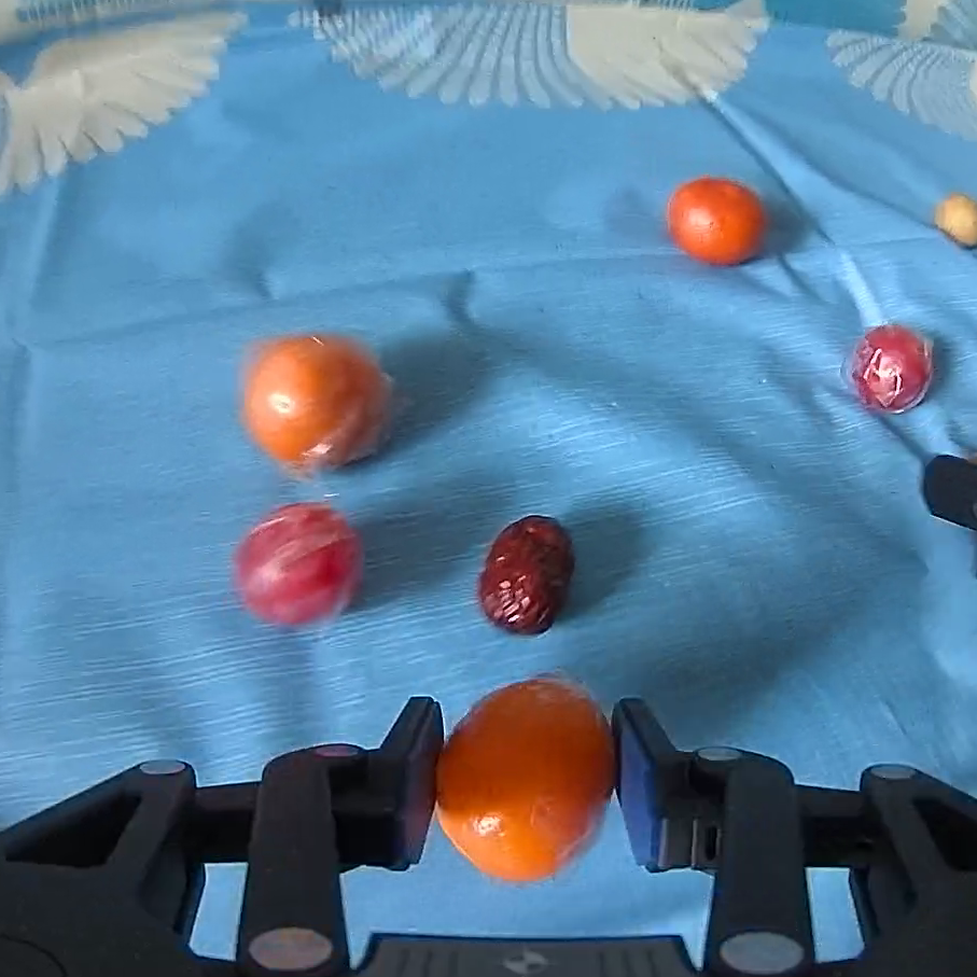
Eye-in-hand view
The real-world width of the dried red date located at (x=526, y=575) is close to 2.2 centimetres.
The real-world width of the wrapped red fruit located at (x=297, y=561) is close to 3.1 centimetres.
The wrapped red fruit located at (x=297, y=561) sits 18.0 centimetres from the camera.
Looking at the small pale round fruit located at (x=962, y=220) and the blue cloth located at (x=17, y=451), the one further back is the small pale round fruit.
